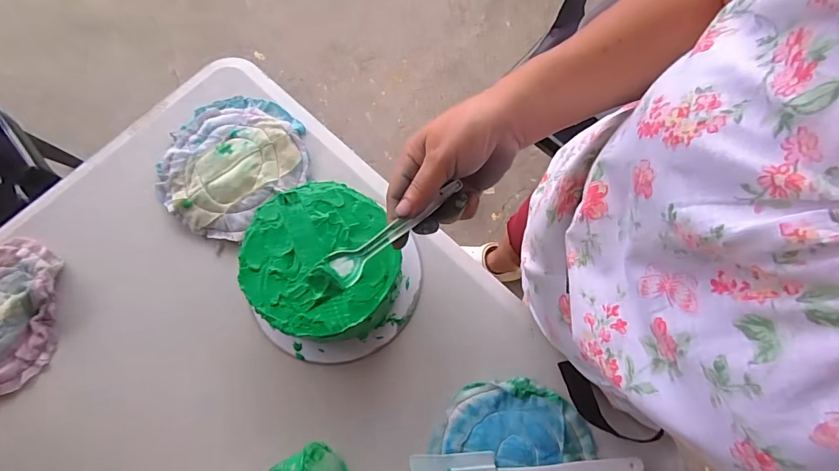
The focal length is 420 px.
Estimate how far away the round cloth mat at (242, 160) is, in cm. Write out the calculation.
Edges: (173, 215), (287, 111)
Actual size ≈ 18.7 cm
Apparent size = sqrt((287 - 173)^2 + (215 - 111)^2) = 154 px
Distance = focal length * actual size / apparent size = 420 * 18.7 / 154 = 51.0 cm
